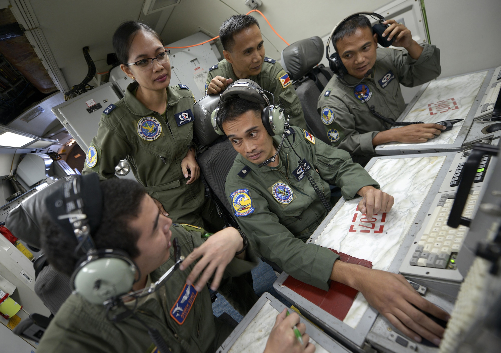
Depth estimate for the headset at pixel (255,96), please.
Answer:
Roughly 79.3 centimeters
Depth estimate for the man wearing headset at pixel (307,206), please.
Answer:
Roughly 84.2 centimeters
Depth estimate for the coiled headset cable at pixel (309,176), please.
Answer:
Roughly 86.5 centimeters
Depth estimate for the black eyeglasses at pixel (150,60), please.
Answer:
Roughly 93.8 centimeters
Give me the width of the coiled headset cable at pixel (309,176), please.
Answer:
Roughly 1.4 centimeters
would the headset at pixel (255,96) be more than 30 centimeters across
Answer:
Nope
